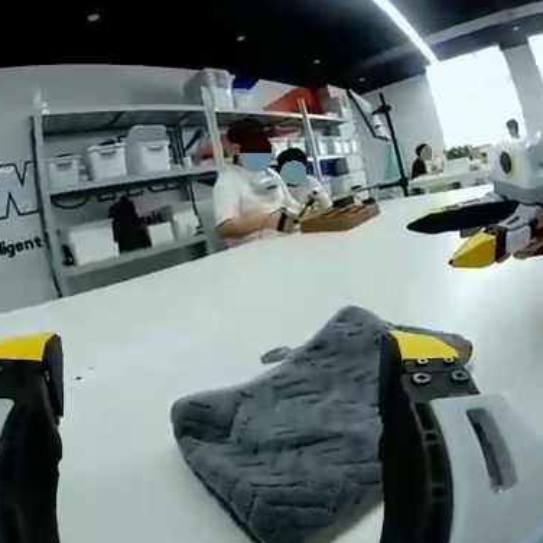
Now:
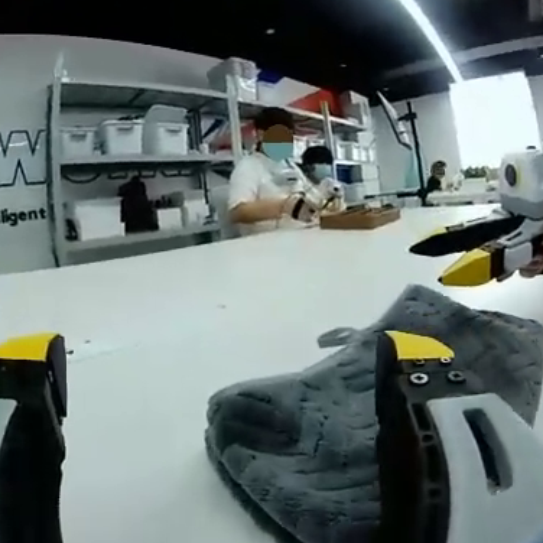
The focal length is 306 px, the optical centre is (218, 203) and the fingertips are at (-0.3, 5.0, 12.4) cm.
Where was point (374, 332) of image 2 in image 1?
[306, 349]
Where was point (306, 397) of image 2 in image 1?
[242, 404]
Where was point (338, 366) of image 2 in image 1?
[272, 379]
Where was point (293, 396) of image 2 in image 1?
[231, 403]
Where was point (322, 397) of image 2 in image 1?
[254, 403]
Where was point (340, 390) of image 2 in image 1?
[270, 399]
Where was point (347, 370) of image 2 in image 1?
[279, 382]
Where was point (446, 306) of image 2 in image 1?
[371, 326]
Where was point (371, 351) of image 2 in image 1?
[302, 367]
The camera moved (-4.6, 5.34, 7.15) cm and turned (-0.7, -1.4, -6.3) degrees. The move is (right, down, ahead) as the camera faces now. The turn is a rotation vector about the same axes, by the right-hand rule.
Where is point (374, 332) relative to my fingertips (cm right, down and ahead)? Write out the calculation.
In image 1: (306, 349)
Lens distortion: too large to triangulate
Depth by eye: about 20.8 cm
Right of the camera: about 12.7 cm
Down from the camera: about 10.5 cm
From the fingertips = (right, down, depth) - fingertips = (12.7, 10.5, 20.8) - (-0.3, 5.0, 12.4) = (13.0, 5.5, 8.4) cm
Would the fingertips close on that exact spot? no
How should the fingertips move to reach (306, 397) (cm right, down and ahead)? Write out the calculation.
In image 1: (242, 404)
Lens distortion: too large to triangulate
Depth by eye: about 15.1 cm
Right of the camera: about 5.3 cm
Down from the camera: about 11.7 cm
From the fingertips = (right, down, depth) - fingertips = (5.3, 11.7, 15.1) - (-0.3, 5.0, 12.4) = (5.6, 6.7, 2.7) cm
Would the fingertips close on that exact spot? no
